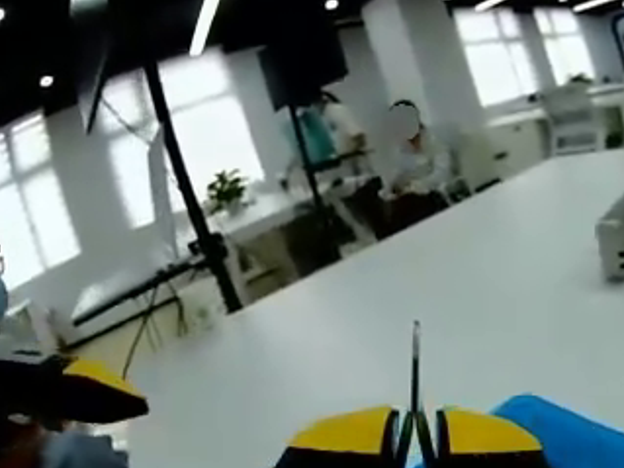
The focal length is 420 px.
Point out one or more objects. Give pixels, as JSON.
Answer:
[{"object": "tweezers", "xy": [413, 382]}]

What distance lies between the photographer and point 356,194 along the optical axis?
7.945 ft

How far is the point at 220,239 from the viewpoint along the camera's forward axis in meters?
0.912

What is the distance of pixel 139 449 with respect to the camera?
37.5cm

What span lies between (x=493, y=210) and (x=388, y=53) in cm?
377.8

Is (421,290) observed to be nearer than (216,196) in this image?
Yes

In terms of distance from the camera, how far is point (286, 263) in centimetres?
317.6

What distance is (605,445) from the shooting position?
13.8cm

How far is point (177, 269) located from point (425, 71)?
12.056 ft

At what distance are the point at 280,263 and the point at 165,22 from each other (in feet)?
8.420

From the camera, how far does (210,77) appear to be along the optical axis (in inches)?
167.26

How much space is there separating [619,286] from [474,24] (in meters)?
5.388

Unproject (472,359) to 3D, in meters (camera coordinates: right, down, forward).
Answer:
(0.136, 0.113, 0.333)

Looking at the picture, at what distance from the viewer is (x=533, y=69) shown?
4.635 metres

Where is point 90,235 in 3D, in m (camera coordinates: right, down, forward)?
(-2.321, 0.054, 3.859)

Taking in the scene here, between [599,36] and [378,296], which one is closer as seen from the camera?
[378,296]

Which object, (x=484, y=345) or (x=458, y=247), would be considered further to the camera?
(x=458, y=247)

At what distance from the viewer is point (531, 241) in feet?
1.723
